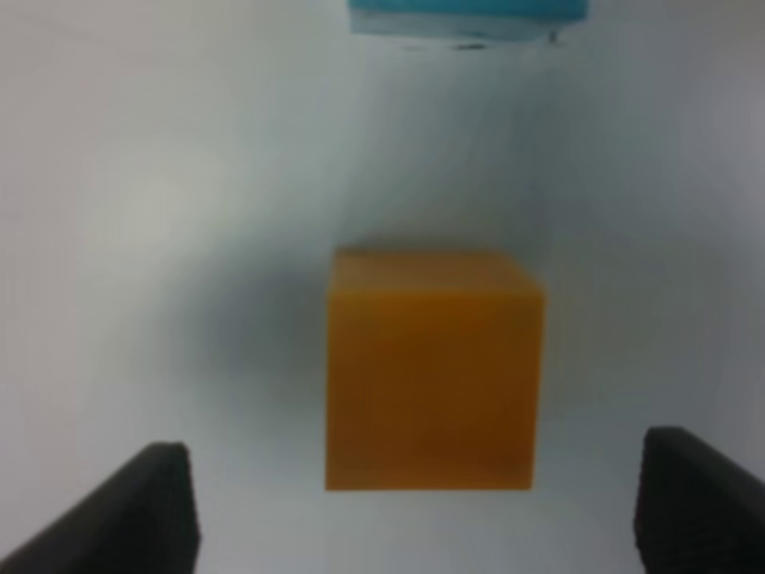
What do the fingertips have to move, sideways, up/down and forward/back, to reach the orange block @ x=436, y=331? 7 mm to the right / 16 mm up / 18 mm forward
